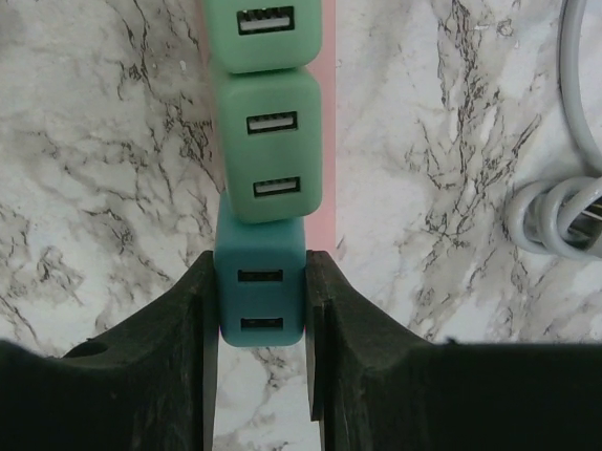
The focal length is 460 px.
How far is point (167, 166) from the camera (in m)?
0.191
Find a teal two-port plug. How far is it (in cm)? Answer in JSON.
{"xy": [259, 249], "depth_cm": 12.2}
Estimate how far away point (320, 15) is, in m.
0.098
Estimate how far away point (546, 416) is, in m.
0.031
